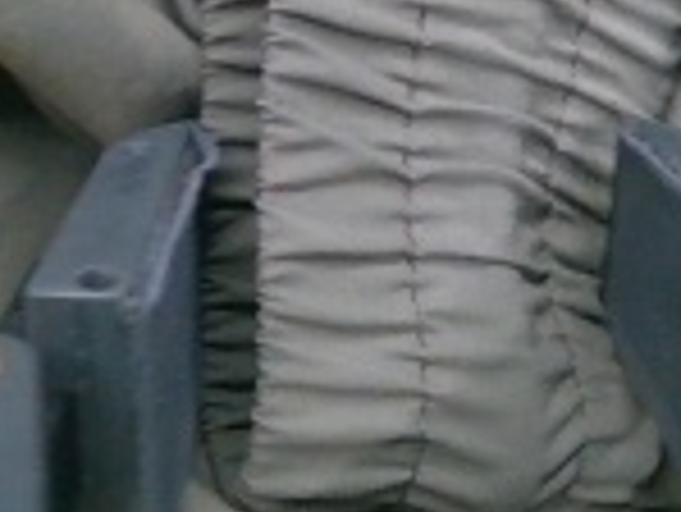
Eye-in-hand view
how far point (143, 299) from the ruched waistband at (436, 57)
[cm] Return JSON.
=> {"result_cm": 4.6}
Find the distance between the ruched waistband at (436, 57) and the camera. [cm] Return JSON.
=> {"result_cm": 10.4}
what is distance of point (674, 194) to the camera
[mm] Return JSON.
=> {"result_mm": 90}
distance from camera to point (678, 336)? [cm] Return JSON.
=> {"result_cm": 9.0}
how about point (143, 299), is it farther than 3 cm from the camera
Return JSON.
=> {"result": true}
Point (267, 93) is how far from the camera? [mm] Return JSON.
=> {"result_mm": 102}
